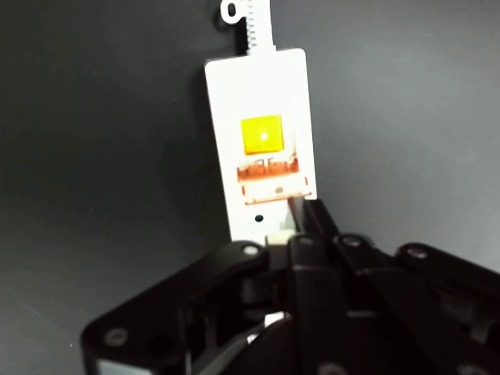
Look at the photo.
How far does the lit yellow square switch near (x=262, y=135) lie from the point of view of this shot (cm)?
21.0cm
Quick check: width of the lit yellow square switch near (x=262, y=135) (cm)?
2.1cm
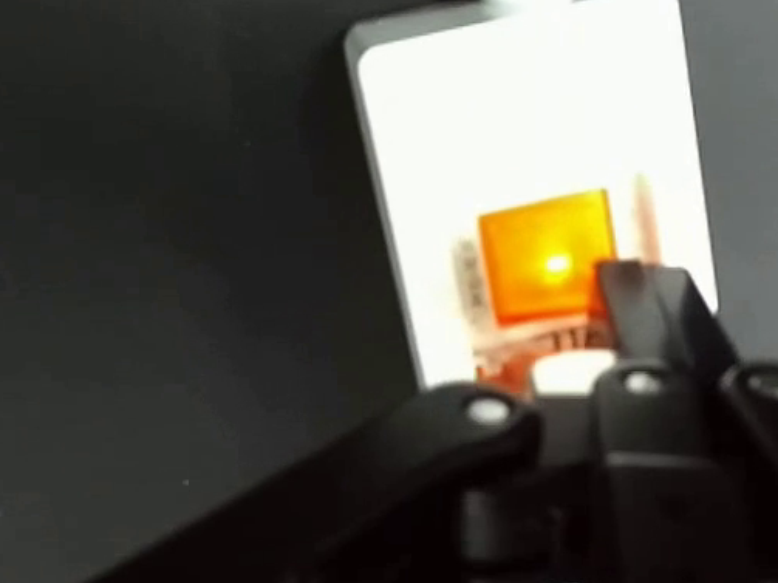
How far does the orange switch near (x=545, y=254) lie from the point of view of this shot (cm)?
17.7cm
Quick check: width of the orange switch near (x=545, y=254) (cm)?
2.1cm
